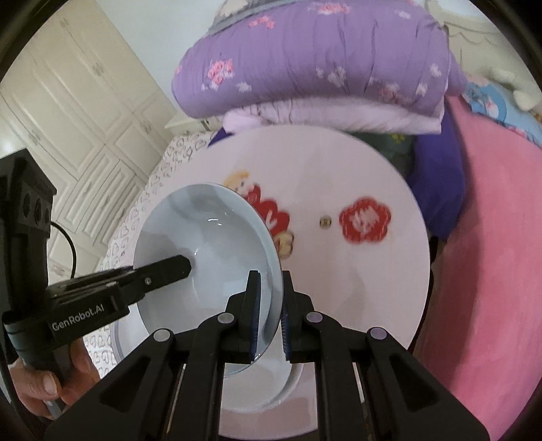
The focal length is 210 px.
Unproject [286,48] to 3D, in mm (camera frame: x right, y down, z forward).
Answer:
(50, -448, 394)

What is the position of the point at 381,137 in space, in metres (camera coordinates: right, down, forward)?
(0.413, -0.306, 0.624)

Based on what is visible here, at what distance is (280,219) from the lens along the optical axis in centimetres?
31.2

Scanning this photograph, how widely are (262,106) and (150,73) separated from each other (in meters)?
1.630

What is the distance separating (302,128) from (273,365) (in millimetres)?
430

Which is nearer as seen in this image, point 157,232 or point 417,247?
point 157,232

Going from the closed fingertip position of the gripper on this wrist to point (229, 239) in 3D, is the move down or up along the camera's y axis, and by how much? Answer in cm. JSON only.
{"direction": "up", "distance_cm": 2.4}

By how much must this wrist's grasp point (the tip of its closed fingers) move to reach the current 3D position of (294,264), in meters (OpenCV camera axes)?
(0.035, 0.018, 0.140)

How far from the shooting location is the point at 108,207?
1469mm

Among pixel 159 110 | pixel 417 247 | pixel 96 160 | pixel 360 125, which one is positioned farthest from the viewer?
pixel 159 110

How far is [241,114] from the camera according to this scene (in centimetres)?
67.4

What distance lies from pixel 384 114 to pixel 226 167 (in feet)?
1.560

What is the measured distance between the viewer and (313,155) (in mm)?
356

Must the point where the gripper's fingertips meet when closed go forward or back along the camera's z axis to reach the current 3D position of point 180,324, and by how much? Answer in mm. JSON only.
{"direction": "forward", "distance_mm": 22}

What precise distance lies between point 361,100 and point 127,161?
6.106 feet

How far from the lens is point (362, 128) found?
0.551m

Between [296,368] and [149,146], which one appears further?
[149,146]

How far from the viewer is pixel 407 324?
0.572 ft

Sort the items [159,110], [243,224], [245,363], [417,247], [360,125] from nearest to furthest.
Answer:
[245,363] → [243,224] → [417,247] → [360,125] → [159,110]

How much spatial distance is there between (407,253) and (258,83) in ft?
1.831

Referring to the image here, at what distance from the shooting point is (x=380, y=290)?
0.686 feet

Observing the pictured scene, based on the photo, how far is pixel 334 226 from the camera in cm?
27.4

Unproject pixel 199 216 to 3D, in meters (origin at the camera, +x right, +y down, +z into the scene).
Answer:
(-0.054, -0.005, 0.161)

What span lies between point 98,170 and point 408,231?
2.004 m

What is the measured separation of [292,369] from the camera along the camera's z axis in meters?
0.199

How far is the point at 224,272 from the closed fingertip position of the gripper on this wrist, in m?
0.049

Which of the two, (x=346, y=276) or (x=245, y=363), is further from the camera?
(x=346, y=276)
